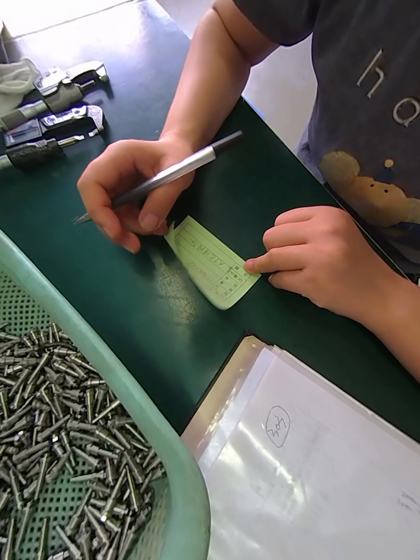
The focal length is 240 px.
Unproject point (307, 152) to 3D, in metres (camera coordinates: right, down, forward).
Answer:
(0.134, -0.177, 0.311)

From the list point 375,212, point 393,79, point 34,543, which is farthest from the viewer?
point 375,212

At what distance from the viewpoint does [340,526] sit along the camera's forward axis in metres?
0.156

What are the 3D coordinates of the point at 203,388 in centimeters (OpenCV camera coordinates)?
(-0.5, 8.5, 20.0)

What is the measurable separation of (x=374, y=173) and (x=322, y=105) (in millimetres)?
72

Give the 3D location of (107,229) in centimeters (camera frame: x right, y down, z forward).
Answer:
(-7.5, -3.8, 17.1)

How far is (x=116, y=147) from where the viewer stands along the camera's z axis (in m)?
0.171

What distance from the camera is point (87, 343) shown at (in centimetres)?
13.5

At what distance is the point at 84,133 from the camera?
260mm

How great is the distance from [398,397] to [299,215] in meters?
0.158

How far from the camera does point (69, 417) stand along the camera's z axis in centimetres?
18.3

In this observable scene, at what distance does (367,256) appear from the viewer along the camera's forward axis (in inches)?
6.58

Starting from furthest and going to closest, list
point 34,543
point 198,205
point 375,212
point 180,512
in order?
point 198,205
point 375,212
point 34,543
point 180,512

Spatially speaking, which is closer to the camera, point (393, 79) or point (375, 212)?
point (393, 79)

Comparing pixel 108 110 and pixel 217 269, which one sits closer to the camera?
pixel 217 269

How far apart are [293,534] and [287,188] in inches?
10.96

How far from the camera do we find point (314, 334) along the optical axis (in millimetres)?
215

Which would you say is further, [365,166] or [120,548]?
[365,166]

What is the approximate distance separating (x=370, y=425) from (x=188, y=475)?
0.416 feet

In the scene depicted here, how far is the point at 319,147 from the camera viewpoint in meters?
0.220

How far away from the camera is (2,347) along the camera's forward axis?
19.9 cm

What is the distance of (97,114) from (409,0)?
29.3 centimetres

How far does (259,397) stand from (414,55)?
0.238 metres
